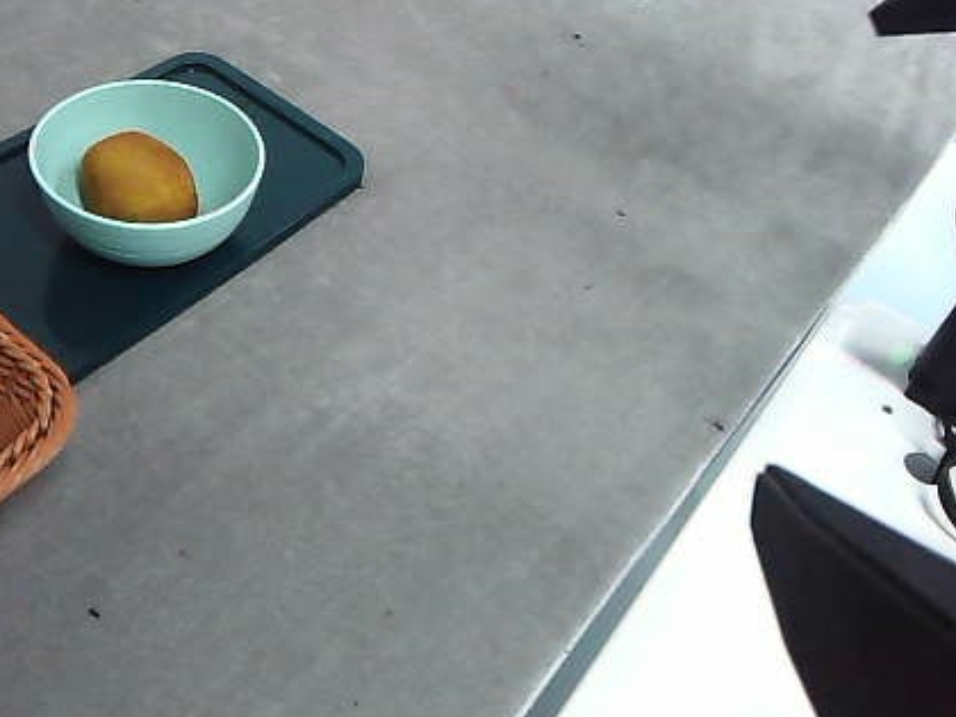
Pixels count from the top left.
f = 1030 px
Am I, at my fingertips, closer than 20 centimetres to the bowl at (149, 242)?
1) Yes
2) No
2)
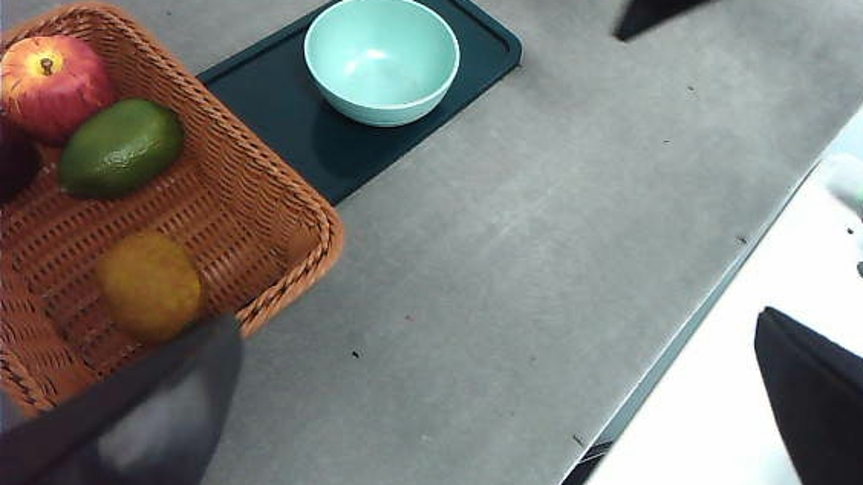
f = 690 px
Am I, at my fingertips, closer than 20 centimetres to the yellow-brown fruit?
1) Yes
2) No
2)
